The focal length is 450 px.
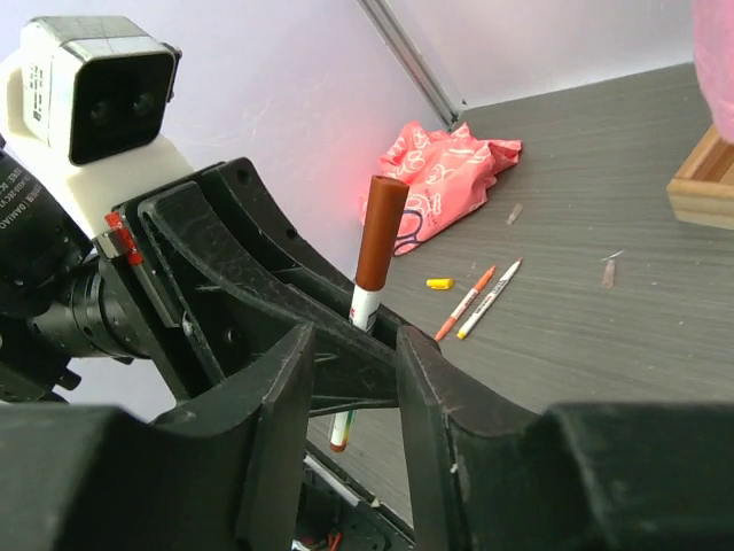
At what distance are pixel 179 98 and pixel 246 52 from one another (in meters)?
0.14

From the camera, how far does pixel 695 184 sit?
1.446 ft

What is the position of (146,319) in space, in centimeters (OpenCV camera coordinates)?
(-8.2, 1.5, 17.2)

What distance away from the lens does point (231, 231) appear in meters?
0.19

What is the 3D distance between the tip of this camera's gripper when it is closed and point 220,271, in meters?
0.05

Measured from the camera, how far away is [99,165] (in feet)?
0.54

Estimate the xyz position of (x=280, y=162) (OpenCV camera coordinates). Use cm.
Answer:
(-14.0, -20.5, 78.3)

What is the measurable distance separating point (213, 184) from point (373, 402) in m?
0.11

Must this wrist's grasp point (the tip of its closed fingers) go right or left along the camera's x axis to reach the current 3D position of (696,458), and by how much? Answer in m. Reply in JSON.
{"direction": "right", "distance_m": 0.026}

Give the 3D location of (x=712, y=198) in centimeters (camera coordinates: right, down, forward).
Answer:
(34.0, -8.0, 43.0)

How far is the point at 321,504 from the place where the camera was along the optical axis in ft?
1.69

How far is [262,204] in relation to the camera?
191mm

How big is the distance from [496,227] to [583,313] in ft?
0.69

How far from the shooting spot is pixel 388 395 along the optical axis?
171mm

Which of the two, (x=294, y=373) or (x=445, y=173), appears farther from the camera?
(x=445, y=173)

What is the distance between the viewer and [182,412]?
0.07m

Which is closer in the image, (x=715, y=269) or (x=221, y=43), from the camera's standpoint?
(x=715, y=269)

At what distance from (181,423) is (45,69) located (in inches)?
5.25

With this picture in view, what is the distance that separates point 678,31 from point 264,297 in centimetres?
73.1

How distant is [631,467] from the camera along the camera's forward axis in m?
0.03

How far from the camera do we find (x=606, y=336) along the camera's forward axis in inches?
18.31

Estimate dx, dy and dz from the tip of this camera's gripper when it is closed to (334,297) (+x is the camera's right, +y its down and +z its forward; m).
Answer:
(-0.009, -0.011, 0.034)

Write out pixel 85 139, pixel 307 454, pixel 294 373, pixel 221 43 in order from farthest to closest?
pixel 221 43, pixel 307 454, pixel 85 139, pixel 294 373

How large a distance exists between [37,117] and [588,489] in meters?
0.18

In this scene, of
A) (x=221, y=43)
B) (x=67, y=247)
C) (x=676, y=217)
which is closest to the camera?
(x=67, y=247)

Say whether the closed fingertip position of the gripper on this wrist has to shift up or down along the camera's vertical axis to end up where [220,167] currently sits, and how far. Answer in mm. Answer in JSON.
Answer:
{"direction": "up", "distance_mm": 64}

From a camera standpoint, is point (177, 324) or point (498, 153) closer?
point (177, 324)
